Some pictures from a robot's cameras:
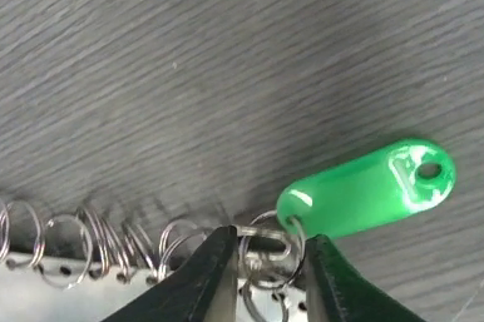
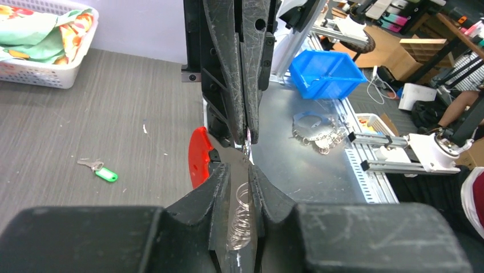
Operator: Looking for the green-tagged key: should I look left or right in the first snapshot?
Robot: right
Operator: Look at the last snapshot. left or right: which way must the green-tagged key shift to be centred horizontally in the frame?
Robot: right
